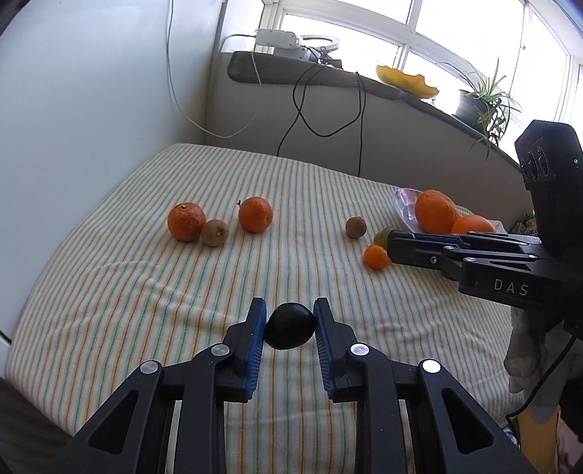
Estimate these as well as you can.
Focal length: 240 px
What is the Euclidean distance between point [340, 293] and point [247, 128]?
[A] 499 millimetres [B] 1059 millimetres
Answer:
A
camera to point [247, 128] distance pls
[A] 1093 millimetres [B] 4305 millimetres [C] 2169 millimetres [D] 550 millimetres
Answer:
D
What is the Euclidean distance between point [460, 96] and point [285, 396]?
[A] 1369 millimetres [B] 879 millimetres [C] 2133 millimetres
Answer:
B
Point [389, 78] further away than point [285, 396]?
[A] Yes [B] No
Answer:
A
